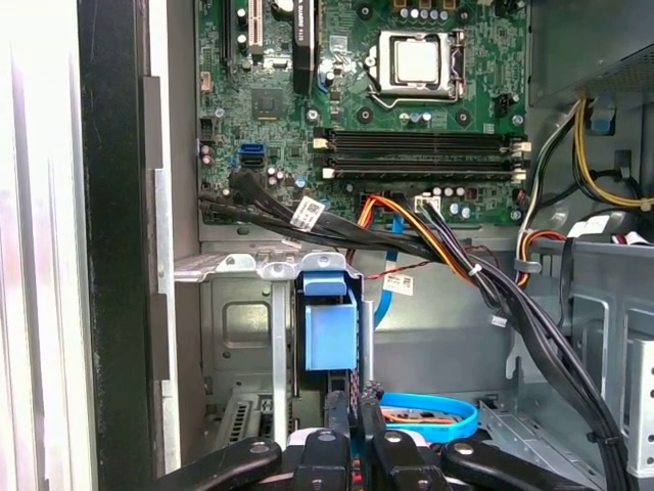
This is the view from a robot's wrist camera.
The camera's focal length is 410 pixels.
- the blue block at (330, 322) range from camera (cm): 16
